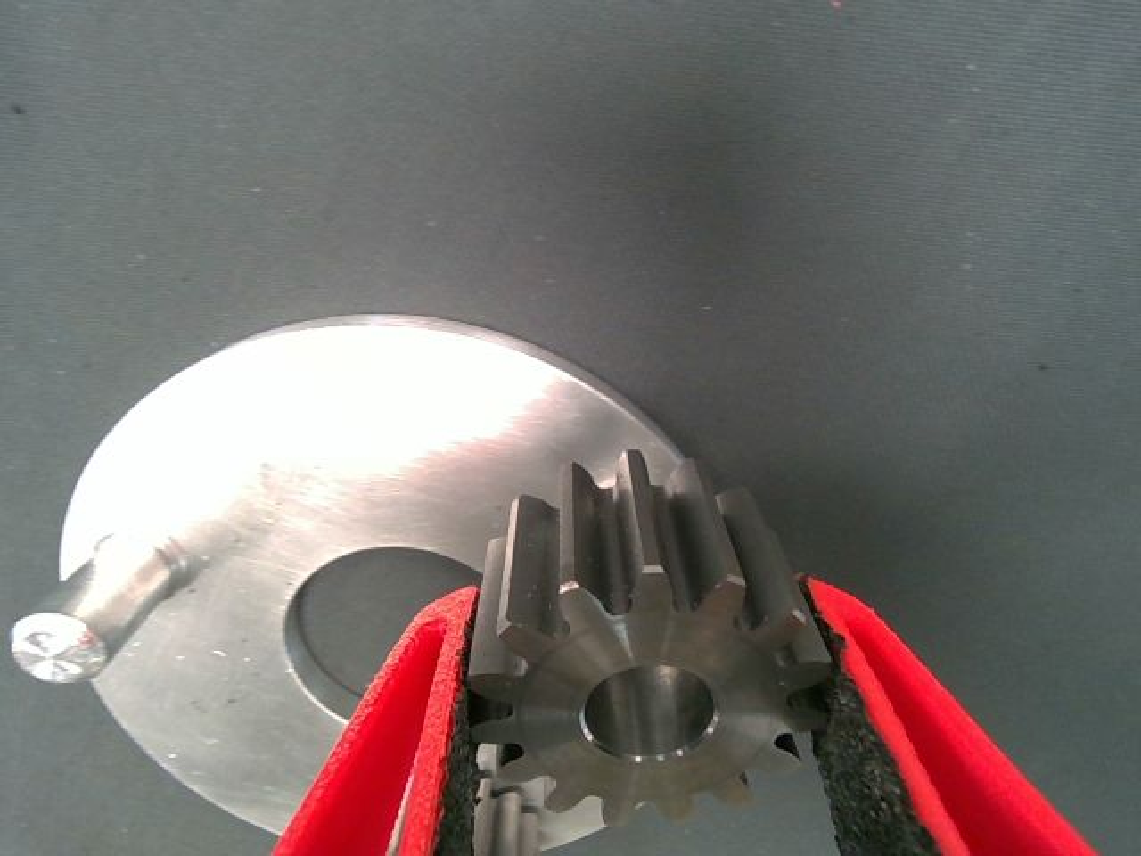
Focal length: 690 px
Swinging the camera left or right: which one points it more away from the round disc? Right
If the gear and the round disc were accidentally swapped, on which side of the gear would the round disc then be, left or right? Right
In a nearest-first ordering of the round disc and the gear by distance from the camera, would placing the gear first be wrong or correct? Correct
